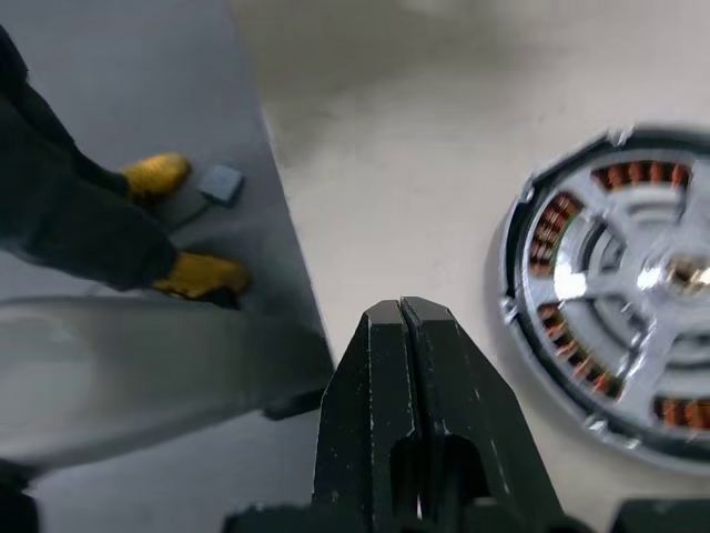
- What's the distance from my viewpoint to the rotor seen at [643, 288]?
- Approx. 4.8 inches.
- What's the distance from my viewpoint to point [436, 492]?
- Approx. 2.4 inches.
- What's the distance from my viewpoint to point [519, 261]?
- Approx. 5.2 inches.
